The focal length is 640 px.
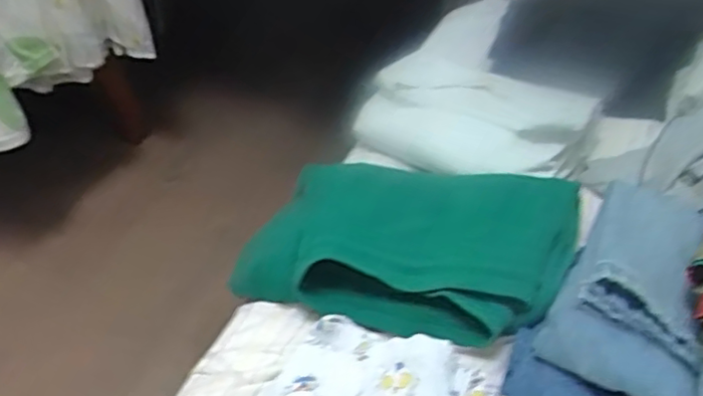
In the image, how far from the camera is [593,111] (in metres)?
0.61

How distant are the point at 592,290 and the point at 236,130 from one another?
1157 mm

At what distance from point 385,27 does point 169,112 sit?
62.6 cm

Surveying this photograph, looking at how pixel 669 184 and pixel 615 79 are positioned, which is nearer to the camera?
pixel 669 184

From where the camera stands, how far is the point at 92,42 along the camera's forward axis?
3.846 ft

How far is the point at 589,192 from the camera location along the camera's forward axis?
639 mm

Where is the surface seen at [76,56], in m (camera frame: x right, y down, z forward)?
(-0.491, -0.253, 1.144)

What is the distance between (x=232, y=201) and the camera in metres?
1.55

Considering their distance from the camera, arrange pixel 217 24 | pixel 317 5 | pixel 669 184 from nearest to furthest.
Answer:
pixel 669 184, pixel 317 5, pixel 217 24

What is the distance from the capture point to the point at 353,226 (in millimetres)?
590

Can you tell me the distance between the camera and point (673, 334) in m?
0.44

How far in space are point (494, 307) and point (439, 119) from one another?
0.26 m

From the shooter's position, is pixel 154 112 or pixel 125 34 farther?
pixel 154 112

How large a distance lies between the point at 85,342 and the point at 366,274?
1.25 m

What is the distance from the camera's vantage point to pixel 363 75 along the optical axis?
121.5cm

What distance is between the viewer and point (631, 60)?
948mm

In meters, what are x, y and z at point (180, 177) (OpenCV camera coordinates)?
(-0.414, -0.049, 1.555)

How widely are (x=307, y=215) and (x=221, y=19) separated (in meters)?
0.89

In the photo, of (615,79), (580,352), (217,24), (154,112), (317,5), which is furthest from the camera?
(154,112)

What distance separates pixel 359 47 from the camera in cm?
121.9

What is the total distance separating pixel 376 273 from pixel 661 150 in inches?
12.39

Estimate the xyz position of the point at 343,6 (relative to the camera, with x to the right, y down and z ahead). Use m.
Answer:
(-0.015, -0.349, 1.169)

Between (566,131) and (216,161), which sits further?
(216,161)
